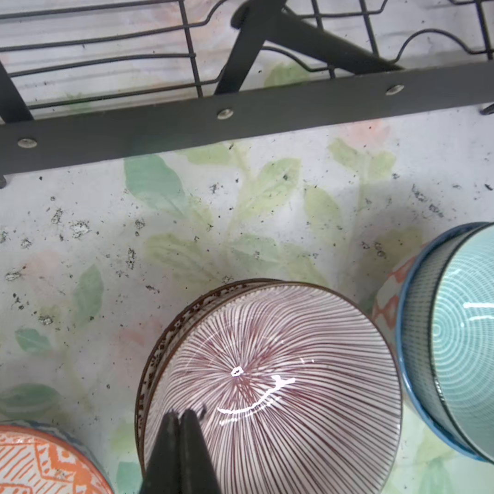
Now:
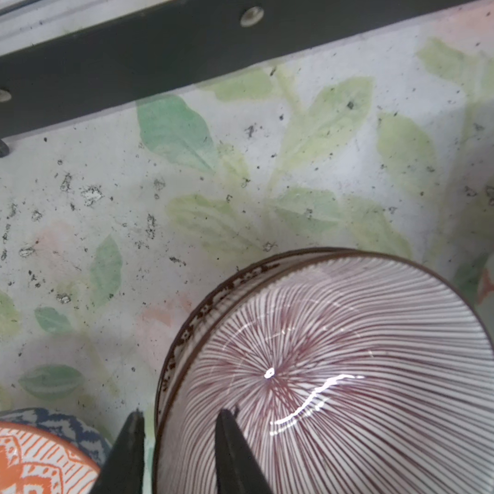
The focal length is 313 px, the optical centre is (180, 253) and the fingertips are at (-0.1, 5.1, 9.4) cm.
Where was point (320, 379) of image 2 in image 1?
[275, 382]
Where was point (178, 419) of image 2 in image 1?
[158, 405]
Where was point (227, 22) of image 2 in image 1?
[208, 116]
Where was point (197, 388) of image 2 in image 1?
[177, 373]
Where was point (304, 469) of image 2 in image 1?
[254, 452]
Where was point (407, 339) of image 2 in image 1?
[341, 356]
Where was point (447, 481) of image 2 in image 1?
[357, 466]
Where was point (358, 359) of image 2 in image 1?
[306, 370]
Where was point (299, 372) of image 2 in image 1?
[260, 374]
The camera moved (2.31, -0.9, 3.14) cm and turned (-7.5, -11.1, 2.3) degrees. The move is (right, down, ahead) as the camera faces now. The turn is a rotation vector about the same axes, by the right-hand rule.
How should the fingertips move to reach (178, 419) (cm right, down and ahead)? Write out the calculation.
Match in image 1: (158, 405)
Lens distortion: small
Corrected for the turn = (158, 405) rotated by (7.5, 11.1, -2.3) degrees = (224, 357)
Disparity in y = 357 - 419 = -62 px
Pixels from centre = 357 - 253 = 104 px
Depth = (focal length * move down - pixels from centre * move ahead) / disparity = (313 * (-0.9) - 104 * 3.14) / (-62) = (-281.7 - 326.56) / (-62) = -608.26 / (-62) = 9.8 cm
Right of the camera ≈ -0.1 cm
Down from the camera ≈ 4.9 cm
From the fingertips = (right, down, depth) - fingertips = (-0.1, 4.9, 9.8) - (-0.1, 5.1, 9.4) = (0.0, -0.2, 0.4) cm
Between the fingers? yes
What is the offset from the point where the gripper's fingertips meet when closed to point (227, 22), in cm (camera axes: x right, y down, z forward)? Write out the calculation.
Match in image 1: (208, 116)
Lens distortion: small
Corrected for the turn = (208, 116) rotated by (7.5, 11.1, -2.3) degrees = (268, 55)
Disparity in x = 268 - 227 = 41 px
Pixels from centre = 268 - 180 = 88 px
Depth = (focal length * move right - pixels from centre * move ahead) / disparity = (313 * 2.31 - 88 * 3.14) / 41 = (723.03 - 276.32) / 41 = 446.71 / 41 = 10.9 cm
Right of the camera ≈ 1.6 cm
Down from the camera ≈ -7.5 cm
From the fingertips = (right, down, depth) - fingertips = (1.6, -7.5, 10.9) - (-0.1, 5.1, 9.4) = (1.7, -12.6, 1.5) cm
Between the fingers? no
